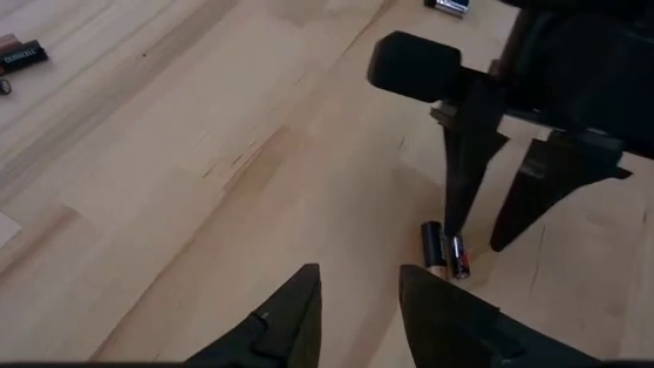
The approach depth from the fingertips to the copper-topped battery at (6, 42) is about 0.223 m.
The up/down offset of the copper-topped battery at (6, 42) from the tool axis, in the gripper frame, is 0.081 m up.
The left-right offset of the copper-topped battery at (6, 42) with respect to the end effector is 0.258 m left.
